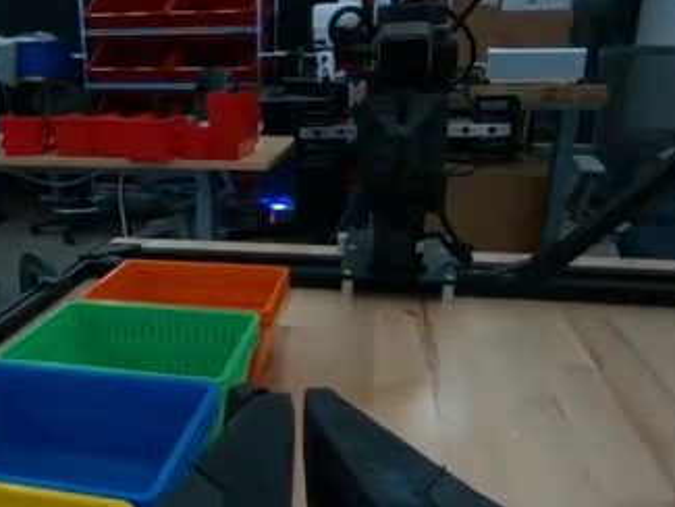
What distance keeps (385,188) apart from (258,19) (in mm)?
3272

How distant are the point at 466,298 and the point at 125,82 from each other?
343.3 cm

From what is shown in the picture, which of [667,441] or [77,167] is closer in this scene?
[667,441]

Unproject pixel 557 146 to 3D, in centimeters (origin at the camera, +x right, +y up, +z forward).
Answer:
(72.1, 35.0, 238.9)

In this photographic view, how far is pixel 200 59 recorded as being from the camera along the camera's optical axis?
12.624ft

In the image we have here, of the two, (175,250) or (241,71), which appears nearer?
(175,250)

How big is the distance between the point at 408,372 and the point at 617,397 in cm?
16.2

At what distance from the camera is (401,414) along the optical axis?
50.4 centimetres

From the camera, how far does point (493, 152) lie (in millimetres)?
640

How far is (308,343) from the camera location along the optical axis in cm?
62.2

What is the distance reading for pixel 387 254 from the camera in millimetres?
761

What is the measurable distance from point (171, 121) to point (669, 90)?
1927mm

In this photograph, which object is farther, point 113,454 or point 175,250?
point 175,250

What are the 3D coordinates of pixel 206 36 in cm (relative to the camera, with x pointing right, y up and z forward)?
(-73.7, 120.5, 378.1)

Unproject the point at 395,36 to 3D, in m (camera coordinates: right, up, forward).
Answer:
(0.047, 0.184, 0.600)

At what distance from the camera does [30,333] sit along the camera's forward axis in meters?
0.46

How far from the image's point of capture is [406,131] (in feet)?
1.92

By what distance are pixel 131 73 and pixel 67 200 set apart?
3.485ft

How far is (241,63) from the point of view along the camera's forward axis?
3842mm

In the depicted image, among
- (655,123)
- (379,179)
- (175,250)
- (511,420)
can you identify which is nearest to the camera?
(511,420)

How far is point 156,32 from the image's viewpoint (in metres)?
3.72

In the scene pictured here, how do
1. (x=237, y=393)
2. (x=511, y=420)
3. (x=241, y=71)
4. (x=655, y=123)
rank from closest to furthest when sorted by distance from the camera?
(x=237, y=393) → (x=511, y=420) → (x=655, y=123) → (x=241, y=71)

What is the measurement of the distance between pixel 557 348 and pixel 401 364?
0.15 metres
